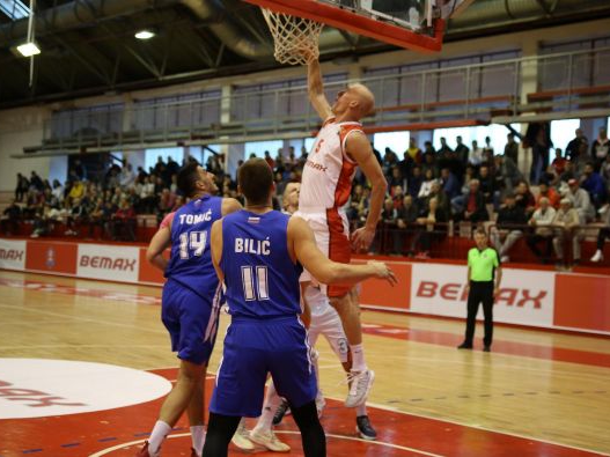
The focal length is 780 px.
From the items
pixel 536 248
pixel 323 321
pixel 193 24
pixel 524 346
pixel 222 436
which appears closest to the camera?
pixel 222 436

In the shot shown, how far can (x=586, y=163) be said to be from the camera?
57.2 ft

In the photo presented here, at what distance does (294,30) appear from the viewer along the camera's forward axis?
784cm

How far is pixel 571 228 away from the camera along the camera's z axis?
16.0 m

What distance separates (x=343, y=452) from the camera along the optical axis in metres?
5.55

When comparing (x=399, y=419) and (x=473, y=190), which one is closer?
(x=399, y=419)

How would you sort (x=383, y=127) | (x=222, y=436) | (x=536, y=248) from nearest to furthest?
(x=222, y=436) → (x=536, y=248) → (x=383, y=127)

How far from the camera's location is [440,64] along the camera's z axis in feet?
78.9

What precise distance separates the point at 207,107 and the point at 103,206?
5.73 metres

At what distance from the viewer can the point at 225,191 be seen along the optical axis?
2186 cm

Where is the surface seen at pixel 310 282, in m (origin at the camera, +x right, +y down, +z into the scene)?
(0.04, 0.42, 6.02)

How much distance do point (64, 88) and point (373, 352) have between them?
26557 millimetres

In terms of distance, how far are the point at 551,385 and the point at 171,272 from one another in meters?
5.65

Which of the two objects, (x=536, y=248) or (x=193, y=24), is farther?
(x=193, y=24)

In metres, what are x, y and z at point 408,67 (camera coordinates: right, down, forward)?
(3.25, -5.08, 24.75)

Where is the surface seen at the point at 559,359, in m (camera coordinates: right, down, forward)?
(3.83, 1.97, 11.80)

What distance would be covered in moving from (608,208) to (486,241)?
494 centimetres

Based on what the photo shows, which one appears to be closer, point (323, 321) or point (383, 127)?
point (323, 321)

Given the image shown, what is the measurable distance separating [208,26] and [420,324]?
15050 millimetres

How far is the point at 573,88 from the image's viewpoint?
1864cm

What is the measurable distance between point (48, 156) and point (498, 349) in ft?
90.2

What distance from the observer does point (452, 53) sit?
2349 cm

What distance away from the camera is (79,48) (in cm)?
3161
